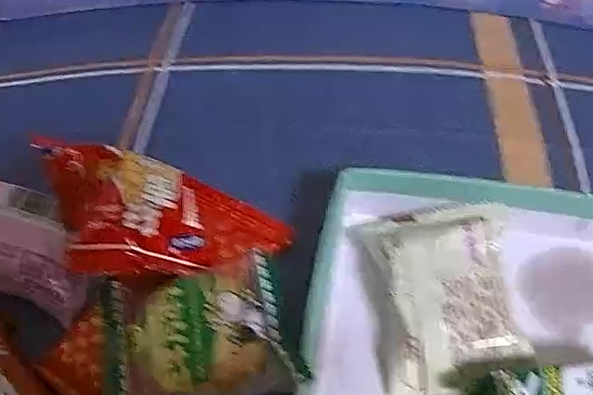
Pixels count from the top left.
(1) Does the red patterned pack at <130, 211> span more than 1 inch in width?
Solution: yes
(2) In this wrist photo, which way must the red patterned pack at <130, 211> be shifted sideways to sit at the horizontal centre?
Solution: right
